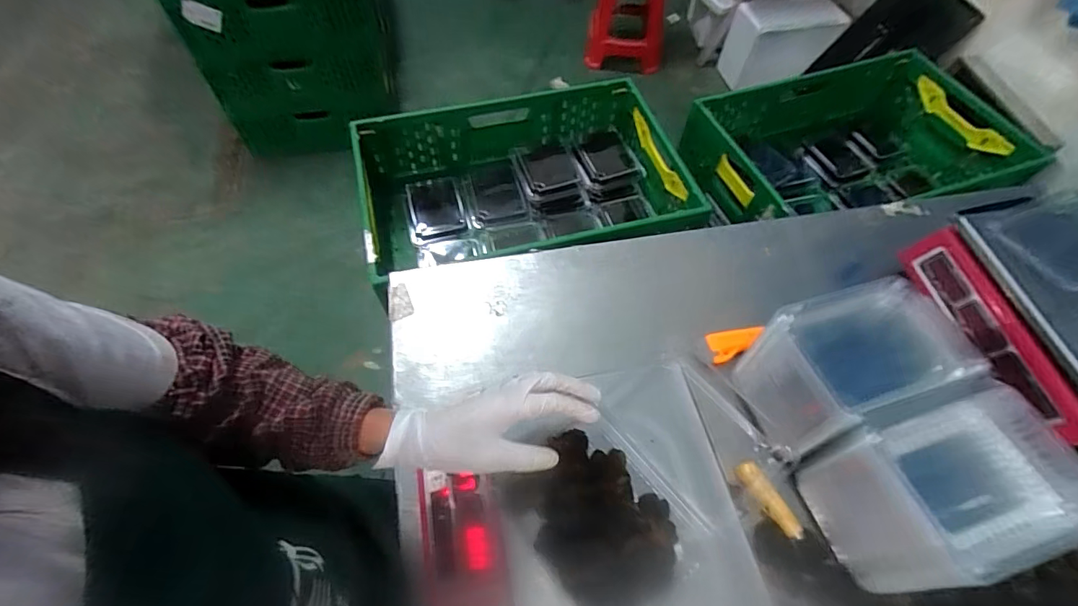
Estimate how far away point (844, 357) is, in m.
0.489
